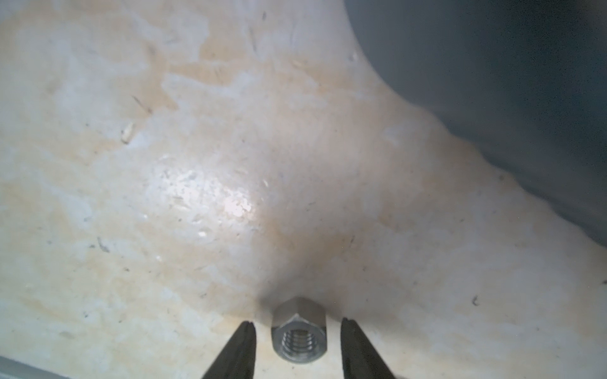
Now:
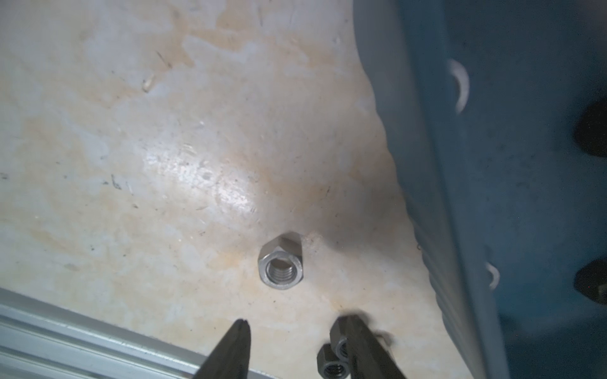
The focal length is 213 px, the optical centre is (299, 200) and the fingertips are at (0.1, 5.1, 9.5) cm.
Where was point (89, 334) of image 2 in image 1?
out of view
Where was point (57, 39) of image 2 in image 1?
[22, 95]
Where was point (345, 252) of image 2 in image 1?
[377, 311]
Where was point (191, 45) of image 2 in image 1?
[172, 84]
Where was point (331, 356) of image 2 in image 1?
out of view
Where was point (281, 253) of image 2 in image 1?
[300, 323]
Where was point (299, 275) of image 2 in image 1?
[323, 347]
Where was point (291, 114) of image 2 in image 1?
[301, 152]
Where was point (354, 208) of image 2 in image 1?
[387, 259]
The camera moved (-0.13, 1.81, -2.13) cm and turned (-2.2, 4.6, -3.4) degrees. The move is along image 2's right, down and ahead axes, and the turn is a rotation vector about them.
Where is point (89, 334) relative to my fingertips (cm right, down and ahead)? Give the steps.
In image 1: out of view, so can't triangulate
Depth by eye ≈ 14.5 cm
Right of the camera ≈ -14.4 cm
Down from the camera ≈ 8.5 cm
Offset = (right, down, depth) - fingertips = (-14.4, 8.5, 14.5) - (0.1, 5.1, 9.5) = (-14.5, 3.4, 5.0) cm
Is that point where the fingertips would close? no
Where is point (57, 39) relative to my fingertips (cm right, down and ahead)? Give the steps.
In image 1: (22, 95)
Lens distortion: small
With the camera's turn undone = (22, 95) rotated by (2.2, -4.6, 3.4) degrees = (-29, 52)
Shift in x = -29 - 57 = -86 px
Pixels from centre = -29 - 299 = -328 px
Depth = (focal length * move right - pixels from centre * move ahead) / shift = (213 * (-0.13) - (-328) * (-2.13)) / (-86) = (-27.69 - 698.64) / (-86) = -726.33 / (-86) = 8.4 cm
Right of the camera ≈ -9.5 cm
Down from the camera ≈ -6.0 cm
Offset = (right, down, depth) - fingertips = (-9.5, -6.0, 8.4) - (0.1, 5.1, 9.5) = (-9.6, -11.1, -1.1) cm
Is that point where the fingertips would close? no
